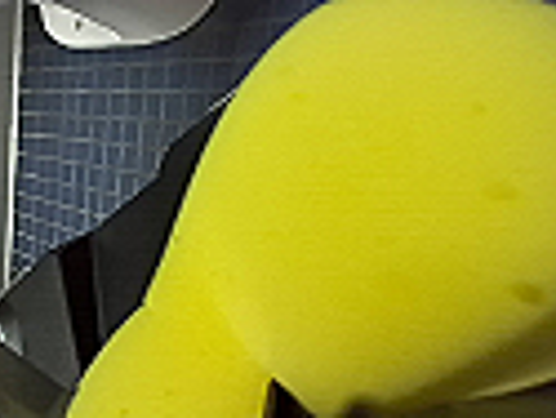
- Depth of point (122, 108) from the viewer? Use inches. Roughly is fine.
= 29
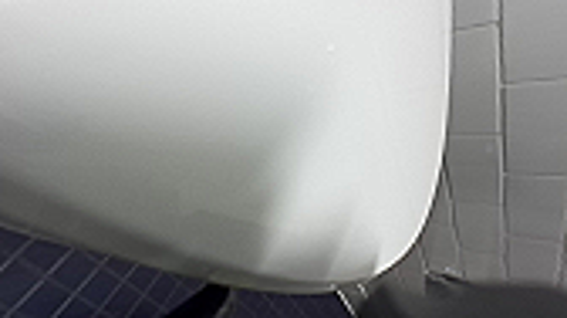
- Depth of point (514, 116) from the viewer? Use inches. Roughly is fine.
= 15
